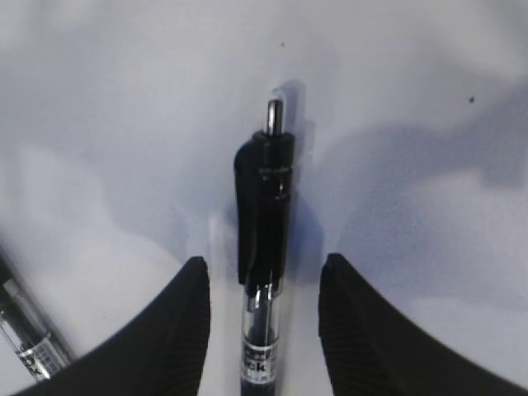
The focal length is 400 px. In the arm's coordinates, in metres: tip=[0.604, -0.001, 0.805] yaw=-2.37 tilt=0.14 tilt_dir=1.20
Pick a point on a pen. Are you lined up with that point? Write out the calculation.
Pen: pixel (265, 247)
Going straight down, the gripper lands at: (261, 267)
Error right in the image ≈ 0.001 m
Error up in the image ≈ 0.009 m
Image right, in the arm's axes = (cos(yaw), sin(yaw)) = (cos(-2.37), sin(-2.37)) = (-0.717, -0.697)
Image up, in the arm's axes = (-sin(yaw), cos(yaw)) = (0.697, -0.717)
Move = error right * image right + error up * image up = 0.001 * (-0.717, -0.697) + 0.009 * (0.697, -0.717) = (0.006, -0.007) m
New position = tip + move = (0.604, -0.001) + (0.006, -0.007) = (0.610, -0.008) m
Length of the move = sqrt(0.006^2 + (-0.007)^2) = 0.009 m
Lined up (within 0.02 m)? 0.009 < 0.02, so yes
